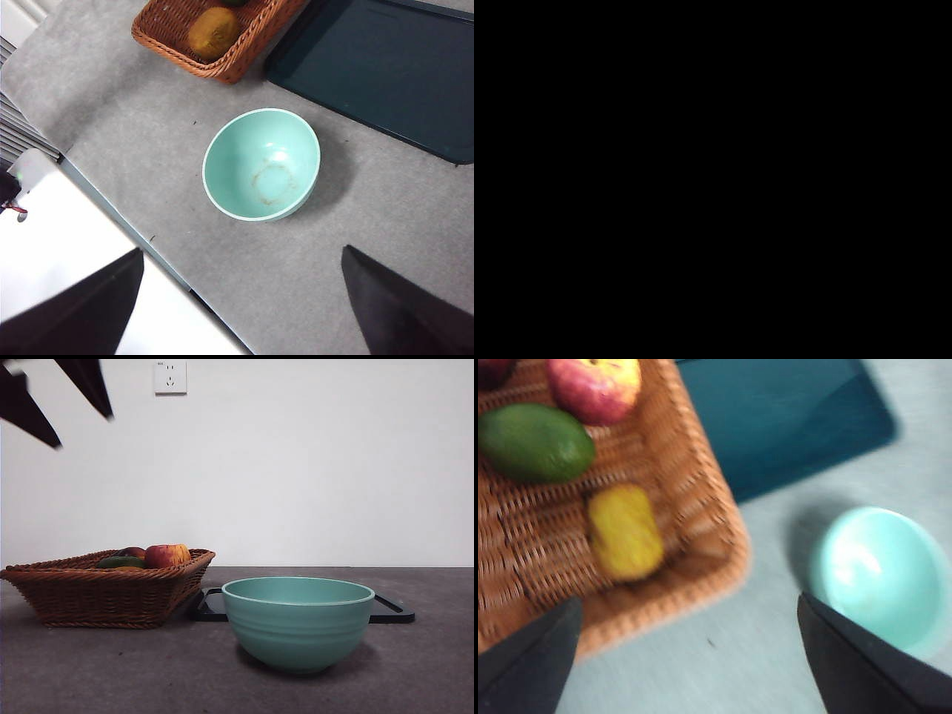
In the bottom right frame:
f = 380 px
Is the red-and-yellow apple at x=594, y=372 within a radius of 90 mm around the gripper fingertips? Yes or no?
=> no
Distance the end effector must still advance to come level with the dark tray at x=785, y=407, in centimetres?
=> about 30.4 cm
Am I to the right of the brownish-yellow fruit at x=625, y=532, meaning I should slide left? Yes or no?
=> yes
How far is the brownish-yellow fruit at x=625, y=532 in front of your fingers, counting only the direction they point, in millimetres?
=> about 146 mm
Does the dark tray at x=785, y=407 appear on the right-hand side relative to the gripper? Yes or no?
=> yes
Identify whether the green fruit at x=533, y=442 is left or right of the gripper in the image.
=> left
